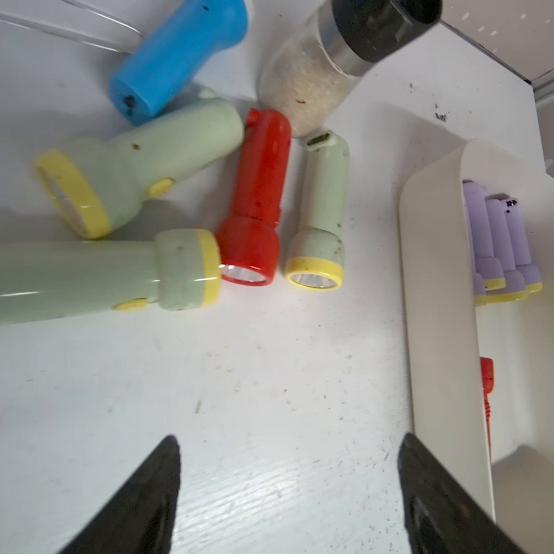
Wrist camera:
The gripper needs to line up with the blue flashlight near (177, 52); what side-to-side move does that take? [centimeters] Format: JSON Count right as positive. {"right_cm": -6.8}
Find the depth of the blue flashlight near (177, 52). [centimeters] Format: JSON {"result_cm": 19.2}
